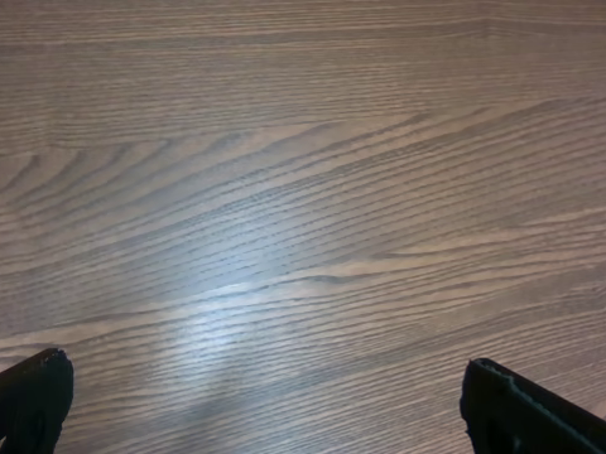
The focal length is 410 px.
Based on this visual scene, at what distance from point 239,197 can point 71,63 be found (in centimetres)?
16.5

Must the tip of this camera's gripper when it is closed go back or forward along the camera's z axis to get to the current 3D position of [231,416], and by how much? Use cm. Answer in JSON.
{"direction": "forward", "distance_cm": 17.7}

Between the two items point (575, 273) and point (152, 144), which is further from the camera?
point (575, 273)

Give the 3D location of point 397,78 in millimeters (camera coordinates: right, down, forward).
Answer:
(88, -140, 395)

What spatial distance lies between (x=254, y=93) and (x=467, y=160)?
20.8 centimetres

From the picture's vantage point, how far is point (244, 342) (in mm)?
288

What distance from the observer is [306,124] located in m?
0.35

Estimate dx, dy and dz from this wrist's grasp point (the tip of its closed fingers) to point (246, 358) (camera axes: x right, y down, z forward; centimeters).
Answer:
(-3.1, 5.9, 19.0)

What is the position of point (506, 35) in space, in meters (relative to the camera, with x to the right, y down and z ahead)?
(0.219, -0.207, 0.459)

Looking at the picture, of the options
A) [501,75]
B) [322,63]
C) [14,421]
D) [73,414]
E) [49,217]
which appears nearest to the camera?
[14,421]

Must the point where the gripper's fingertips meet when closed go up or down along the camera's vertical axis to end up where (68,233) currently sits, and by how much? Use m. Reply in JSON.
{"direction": "up", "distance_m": 0.029}

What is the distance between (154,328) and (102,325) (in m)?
0.03

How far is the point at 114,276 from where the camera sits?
27.1 cm

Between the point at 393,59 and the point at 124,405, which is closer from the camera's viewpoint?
the point at 124,405

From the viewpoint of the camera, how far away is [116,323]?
264 millimetres

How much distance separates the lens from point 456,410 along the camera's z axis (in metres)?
0.33

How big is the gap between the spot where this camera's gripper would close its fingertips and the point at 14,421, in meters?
0.05

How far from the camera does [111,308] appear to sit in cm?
26.5

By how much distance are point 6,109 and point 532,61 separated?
0.50 meters

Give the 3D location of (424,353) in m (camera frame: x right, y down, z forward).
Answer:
(0.095, 0.100, 0.330)

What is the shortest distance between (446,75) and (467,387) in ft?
1.26

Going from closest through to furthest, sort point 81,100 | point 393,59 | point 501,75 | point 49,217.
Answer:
1. point 49,217
2. point 81,100
3. point 393,59
4. point 501,75

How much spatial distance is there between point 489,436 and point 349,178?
275 millimetres

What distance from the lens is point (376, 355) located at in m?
0.32

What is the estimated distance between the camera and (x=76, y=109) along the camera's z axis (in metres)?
0.29

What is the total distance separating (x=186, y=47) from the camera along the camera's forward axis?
1.096 feet

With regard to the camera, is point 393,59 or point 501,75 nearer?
point 393,59
